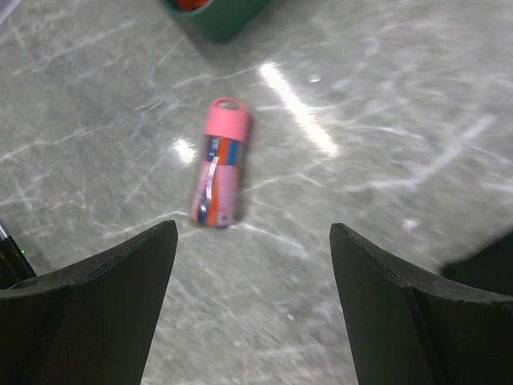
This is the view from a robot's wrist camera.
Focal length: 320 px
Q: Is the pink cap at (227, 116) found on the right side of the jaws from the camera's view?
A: nope
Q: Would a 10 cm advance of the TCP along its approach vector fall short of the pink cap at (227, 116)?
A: yep
